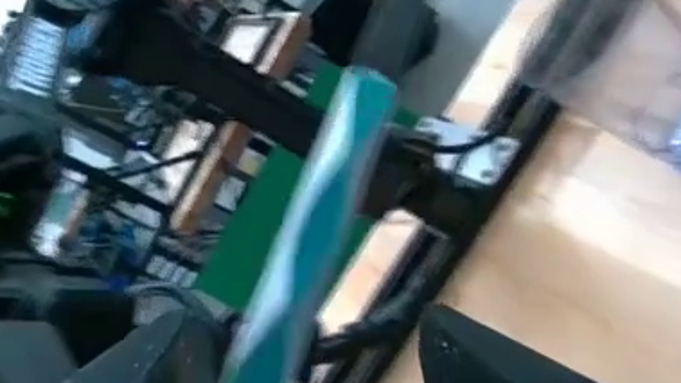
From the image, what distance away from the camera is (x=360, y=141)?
0.375ft

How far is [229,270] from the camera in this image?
202.8 cm

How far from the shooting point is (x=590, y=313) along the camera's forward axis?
47.8cm

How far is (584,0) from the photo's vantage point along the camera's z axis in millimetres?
419

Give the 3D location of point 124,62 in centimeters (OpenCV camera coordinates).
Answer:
(-17.6, -10.6, 46.6)

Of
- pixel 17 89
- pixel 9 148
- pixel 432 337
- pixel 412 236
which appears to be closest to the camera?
pixel 432 337

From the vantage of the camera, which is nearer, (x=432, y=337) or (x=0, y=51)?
(x=432, y=337)

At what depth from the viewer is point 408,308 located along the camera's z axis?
25.27 inches

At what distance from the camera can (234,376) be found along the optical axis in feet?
0.359

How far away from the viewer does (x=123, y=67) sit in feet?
1.538

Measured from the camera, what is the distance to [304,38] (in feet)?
6.248

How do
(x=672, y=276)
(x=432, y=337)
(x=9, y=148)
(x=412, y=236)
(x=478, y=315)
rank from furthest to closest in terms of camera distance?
(x=412, y=236) > (x=478, y=315) > (x=672, y=276) > (x=9, y=148) > (x=432, y=337)

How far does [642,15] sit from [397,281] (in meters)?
0.373

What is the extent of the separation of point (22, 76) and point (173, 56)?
174 millimetres

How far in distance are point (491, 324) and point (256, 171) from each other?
4.851 feet

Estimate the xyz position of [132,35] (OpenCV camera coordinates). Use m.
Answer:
(-0.166, -0.125, 0.458)

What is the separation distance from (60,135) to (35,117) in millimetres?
15

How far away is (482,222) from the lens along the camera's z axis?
2.074 feet

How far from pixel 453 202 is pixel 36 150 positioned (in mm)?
446

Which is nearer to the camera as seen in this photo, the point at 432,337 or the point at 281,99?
the point at 432,337

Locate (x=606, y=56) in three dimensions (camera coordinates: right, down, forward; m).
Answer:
(0.164, -0.084, 0.404)

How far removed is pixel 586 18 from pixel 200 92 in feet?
0.956

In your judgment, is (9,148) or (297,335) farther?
(9,148)
